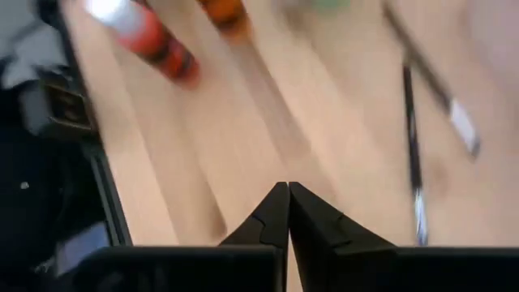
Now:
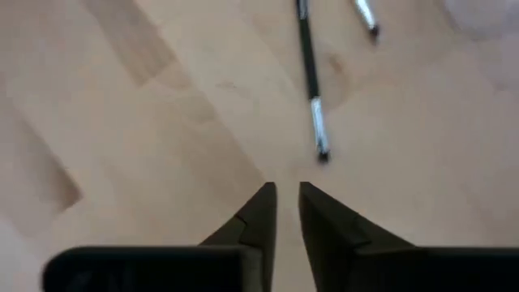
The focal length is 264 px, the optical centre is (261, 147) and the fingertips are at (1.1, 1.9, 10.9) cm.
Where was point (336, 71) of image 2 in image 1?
[438, 177]
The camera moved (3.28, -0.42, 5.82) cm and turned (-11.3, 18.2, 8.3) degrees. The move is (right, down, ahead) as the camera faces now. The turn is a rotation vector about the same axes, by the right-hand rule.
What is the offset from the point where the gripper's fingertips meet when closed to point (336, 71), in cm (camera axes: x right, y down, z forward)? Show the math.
Same point in image 1: (438, 177)
Lens distortion: too large to triangulate
Depth ≈ 15.4 cm
Right of the camera = (x - centre x) × depth / focal length = (336 - 261) × 15.4 / 264 = 4.4 cm
Down from the camera = (y - centre y) × depth / focal length = (71 - 147) × 15.4 / 264 = -4.4 cm
From the fingertips = (right, down, depth) - fingertips = (4.4, -4.4, 15.4) - (1.1, 1.9, 10.9) = (3.3, -6.3, 4.5) cm
Between the fingers? no
